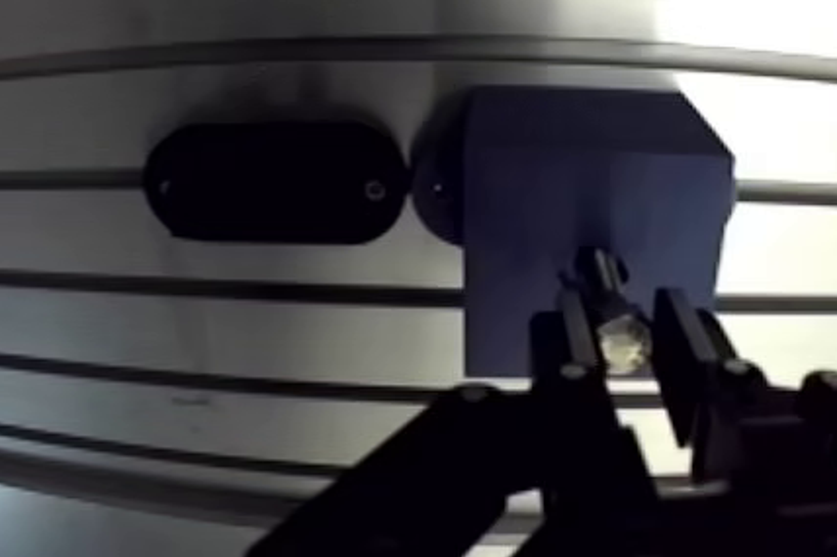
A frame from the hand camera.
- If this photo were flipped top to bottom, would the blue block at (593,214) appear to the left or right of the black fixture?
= right
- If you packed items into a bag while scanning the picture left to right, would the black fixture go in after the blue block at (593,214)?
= no
